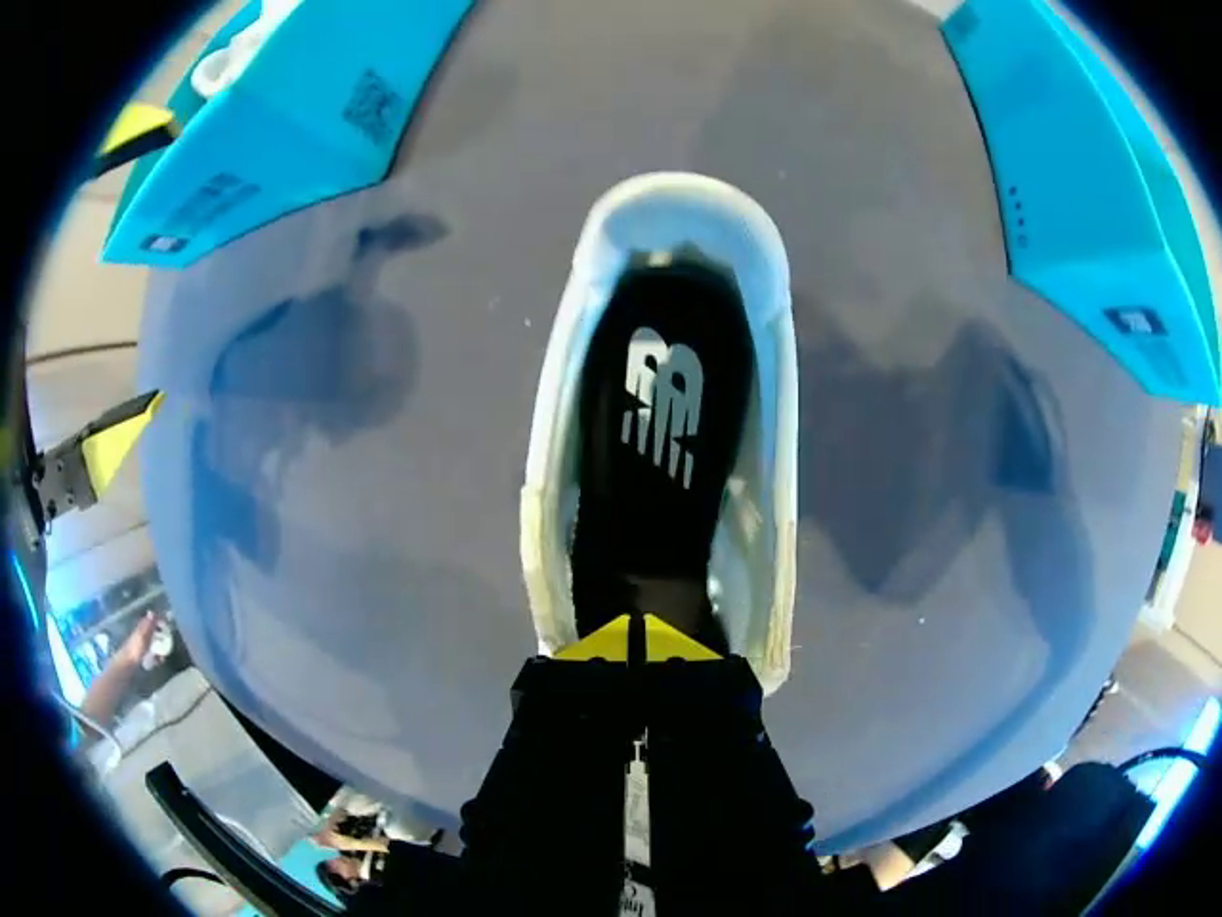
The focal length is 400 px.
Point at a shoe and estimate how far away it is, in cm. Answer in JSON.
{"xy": [659, 495], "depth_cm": 14.9}
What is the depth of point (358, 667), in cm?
24.0
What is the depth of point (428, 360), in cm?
18.8
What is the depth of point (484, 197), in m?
0.169
